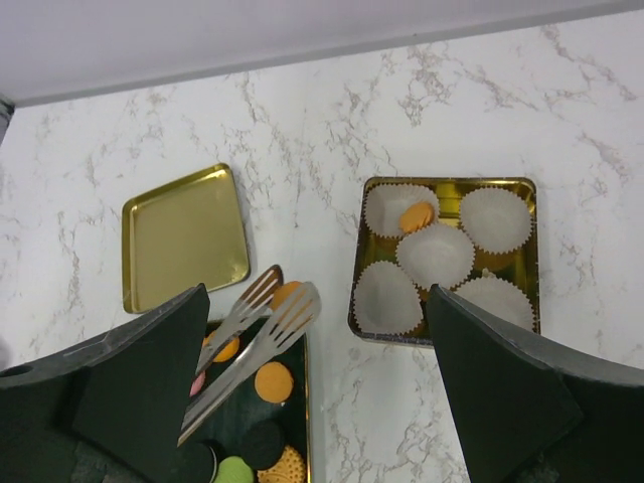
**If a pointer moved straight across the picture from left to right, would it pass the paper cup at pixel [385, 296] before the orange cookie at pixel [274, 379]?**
no

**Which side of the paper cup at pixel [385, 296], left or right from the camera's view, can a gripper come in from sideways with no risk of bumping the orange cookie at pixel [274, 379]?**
right

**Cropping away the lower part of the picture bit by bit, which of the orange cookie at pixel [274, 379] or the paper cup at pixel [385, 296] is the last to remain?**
the paper cup

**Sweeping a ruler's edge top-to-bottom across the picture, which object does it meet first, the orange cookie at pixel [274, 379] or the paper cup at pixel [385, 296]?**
the paper cup

